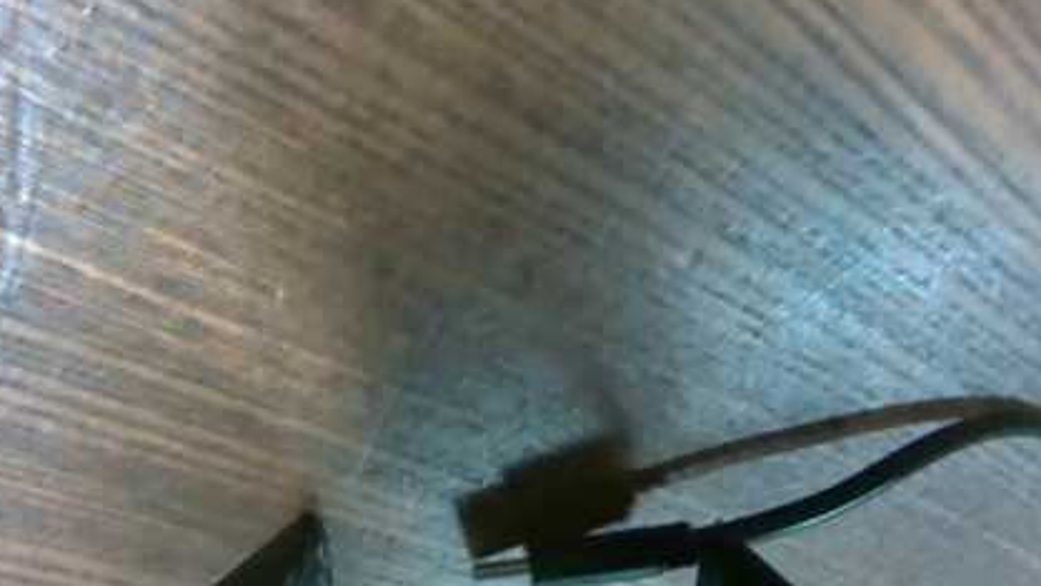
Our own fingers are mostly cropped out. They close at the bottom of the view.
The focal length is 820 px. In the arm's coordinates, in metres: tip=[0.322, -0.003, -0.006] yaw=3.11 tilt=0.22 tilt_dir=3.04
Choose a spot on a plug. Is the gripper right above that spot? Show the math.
Plug: pixel (586, 557)
Where the gripper would land: (503, 520)
Gap right in the picture: about 0.010 m
Gap up in the picture: about -0.005 m
Picture right, in the arm's axes = (cos(yaw), sin(yaw)) = (cos(3.11), sin(3.11)) = (-1.000, 0.032)
Picture up, in the arm's axes = (-sin(yaw), cos(yaw)) = (-0.032, -1.000)
Move = gap right * picture right + gap up * picture up = 0.010 * (-1.000, 0.032) + (-0.005) * (-0.032, -1.000) = (-0.010, 0.005) m
Goal = tip + move = (0.322, -0.003) + (-0.010, 0.005) = (0.312, 0.002) m
Length of the move = sqrt((-0.010)^2 + 0.005^2) = 0.011 m
Lined up (within 0.02 m)? 0.011 < 0.02, so yes
